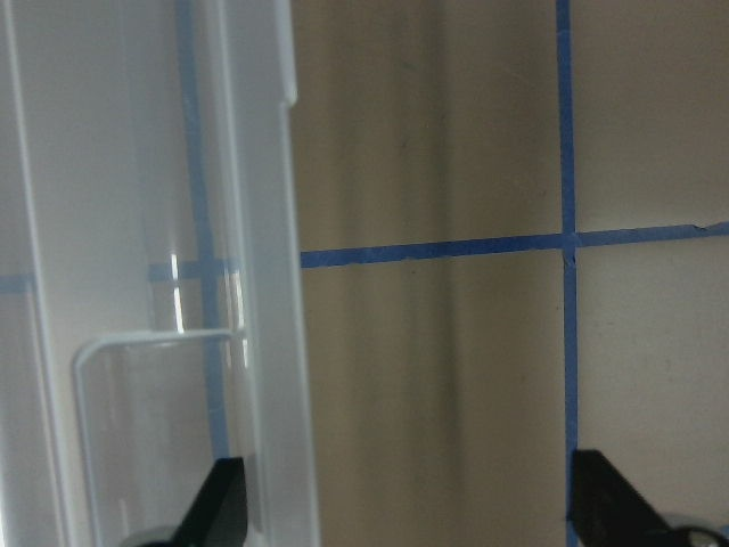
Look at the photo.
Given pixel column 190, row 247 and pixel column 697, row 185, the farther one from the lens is pixel column 697, row 185.
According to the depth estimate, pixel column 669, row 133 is 36.8 cm from the camera.
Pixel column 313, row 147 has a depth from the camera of 31.6 cm.
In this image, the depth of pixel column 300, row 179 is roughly 31.6 cm.
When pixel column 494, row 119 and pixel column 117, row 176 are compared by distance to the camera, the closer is pixel column 117, row 176.
